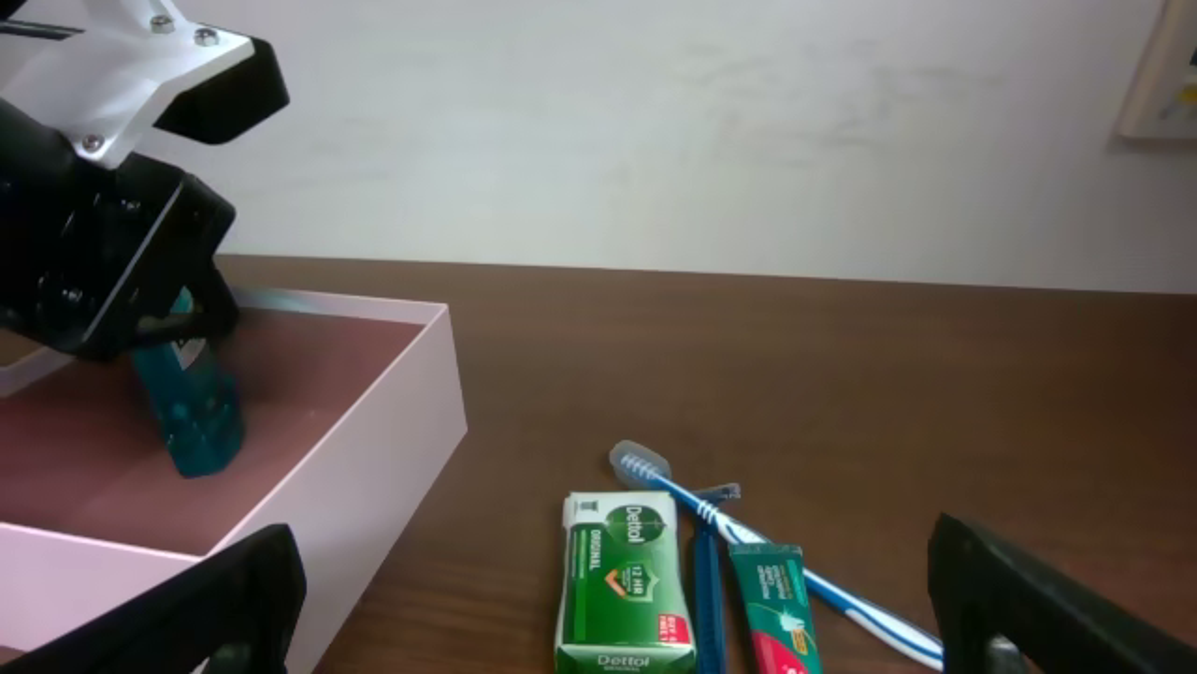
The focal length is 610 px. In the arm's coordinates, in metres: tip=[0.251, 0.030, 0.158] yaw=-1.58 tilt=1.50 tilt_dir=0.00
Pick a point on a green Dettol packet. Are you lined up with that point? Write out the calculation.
Green Dettol packet: pixel (629, 581)
Where the gripper would land if lowered vertically: below the image
Offset right in the image ≈ 0.011 m
Offset up in the image ≈ 0.108 m
Image right, in the arm's axes = (cos(yaw), sin(yaw)) = (cos(-1.58), sin(-1.58)) = (-0.009, -1.000)
Image up, in the arm's axes = (-sin(yaw), cos(yaw)) = (1.000, -0.009)
Move = offset right × image right + offset up × image up = 0.011 × (-0.009, -1.000) + 0.108 × (1.000, -0.009) = (0.108, -0.012) m
New position = tip + move = (0.251, 0.030) + (0.108, -0.012) = (0.359, 0.018) m
Length of the move = √(0.108² + (-0.012)²) = 0.109 m
Lined up (within 0.02 m)? 0.109 ≥ 0.02, so no
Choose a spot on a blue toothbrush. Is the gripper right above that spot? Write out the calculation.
Blue toothbrush: pixel (750, 534)
Where the gripper would land if lowered vertically: below the image
Offset right in the image ≈ 0.073 m
Offset up in the image ≈ 0.149 m
Image right, in the arm's axes = (cos(yaw), sin(yaw)) = (cos(-1.58), sin(-1.58)) = (-0.009, -1.000)
Image up, in the arm's axes = (-sin(yaw), cos(yaw)) = (1.000, -0.009)
Move = offset right × image right + offset up × image up = 0.073 × (-0.009, -1.000) + 0.149 × (1.000, -0.009) = (0.148, -0.074) m
New position = tip + move = (0.251, 0.030) + (0.148, -0.074) = (0.399, -0.044) m
Length of the move = √(0.148² + (-0.074)²) = 0.165 m
Lined up (within 0.02 m)? 0.165 ≥ 0.02, so no
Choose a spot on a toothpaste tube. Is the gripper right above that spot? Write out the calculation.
Toothpaste tube: pixel (771, 609)
Where the gripper would land if lowered vertically: below the image
Offset right in the image ≈ 0.071 m
Offset up in the image ≈ 0.103 m
Image right, in the arm's axes = (cos(yaw), sin(yaw)) = (cos(-1.58), sin(-1.58)) = (-0.009, -1.000)
Image up, in the arm's axes = (-sin(yaw), cos(yaw)) = (1.000, -0.009)
Move = offset right × image right + offset up × image up = 0.071 × (-0.009, -1.000) + 0.103 × (1.000, -0.009) = (0.102, -0.072) m
New position = tip + move = (0.251, 0.030) + (0.102, -0.072) = (0.353, -0.042) m
Length of the move = √(0.102² + (-0.072)²) = 0.125 m
Lined up (within 0.02 m)? 0.125 ≥ 0.02, so no
